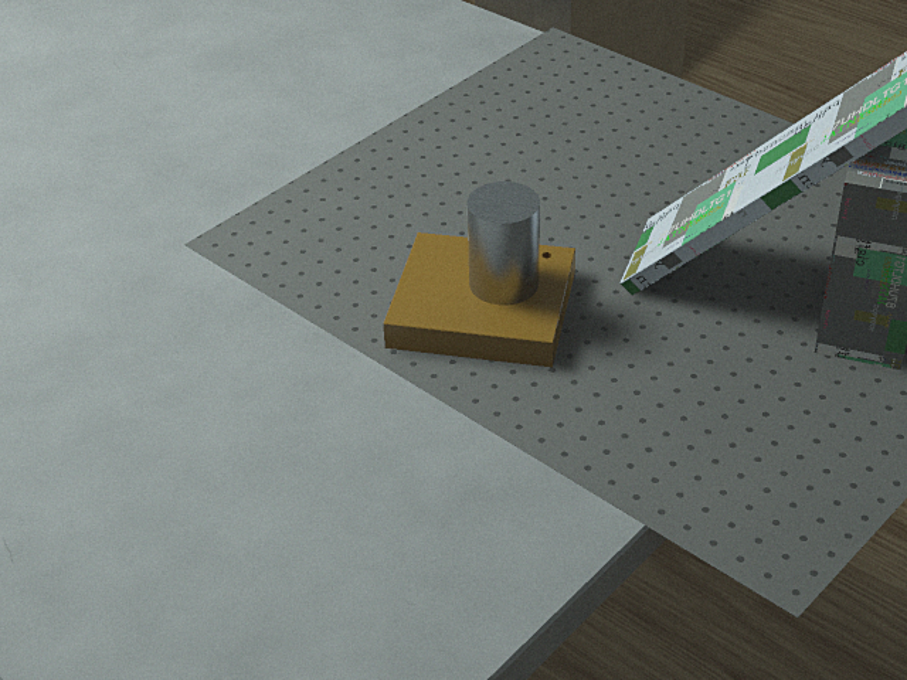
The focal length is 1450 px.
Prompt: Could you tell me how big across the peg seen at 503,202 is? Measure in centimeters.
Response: 4.4 cm

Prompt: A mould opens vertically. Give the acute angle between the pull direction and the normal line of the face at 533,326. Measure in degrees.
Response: 0 deg

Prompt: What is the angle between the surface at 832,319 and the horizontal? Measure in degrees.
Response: 90 deg

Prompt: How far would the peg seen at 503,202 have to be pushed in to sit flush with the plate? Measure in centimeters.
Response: 6.3 cm

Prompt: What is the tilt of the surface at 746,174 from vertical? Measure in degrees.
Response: 44 deg

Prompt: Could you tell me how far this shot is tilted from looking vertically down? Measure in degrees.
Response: 49 deg

